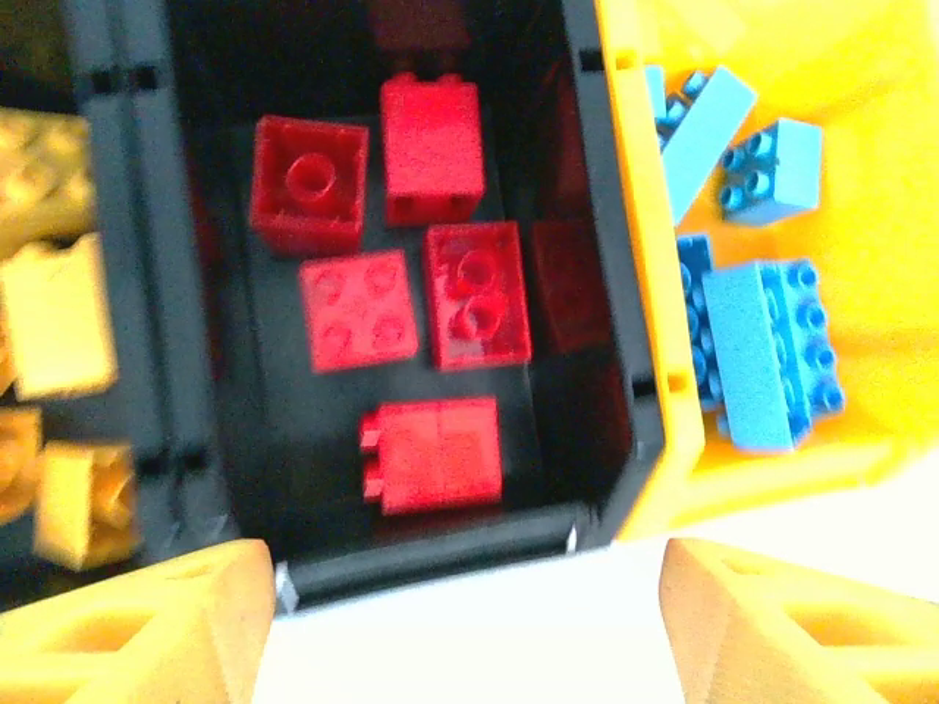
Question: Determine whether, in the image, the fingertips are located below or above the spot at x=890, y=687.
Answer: above

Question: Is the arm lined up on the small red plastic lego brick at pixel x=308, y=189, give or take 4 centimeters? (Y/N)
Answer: N

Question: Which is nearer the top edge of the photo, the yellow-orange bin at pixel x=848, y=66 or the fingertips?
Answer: the yellow-orange bin at pixel x=848, y=66

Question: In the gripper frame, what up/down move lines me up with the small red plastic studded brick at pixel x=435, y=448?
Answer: down: 3.4 centimeters

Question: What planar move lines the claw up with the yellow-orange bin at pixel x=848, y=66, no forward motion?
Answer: right: 13.7 centimeters, up: 7.5 centimeters

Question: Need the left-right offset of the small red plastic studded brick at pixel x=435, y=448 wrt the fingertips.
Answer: left: 0.9 centimeters

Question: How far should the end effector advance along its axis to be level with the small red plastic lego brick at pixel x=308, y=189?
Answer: approximately 11.4 centimeters

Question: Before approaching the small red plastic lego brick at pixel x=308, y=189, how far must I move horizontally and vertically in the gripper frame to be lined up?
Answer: left: 4.7 centimeters, up: 4.0 centimeters

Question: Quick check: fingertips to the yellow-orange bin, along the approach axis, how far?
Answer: approximately 15.8 centimeters

